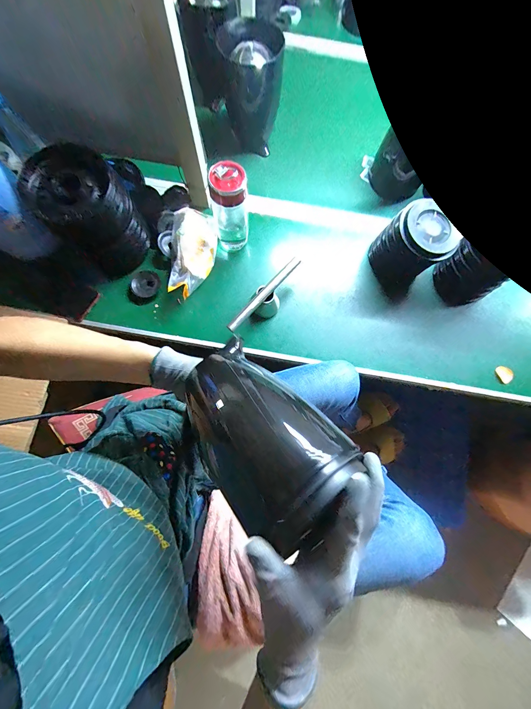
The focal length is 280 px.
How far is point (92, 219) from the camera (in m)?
0.479
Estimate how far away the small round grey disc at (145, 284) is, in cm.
59.3
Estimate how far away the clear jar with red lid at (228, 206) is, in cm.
54.4
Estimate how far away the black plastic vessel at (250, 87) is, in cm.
63.7
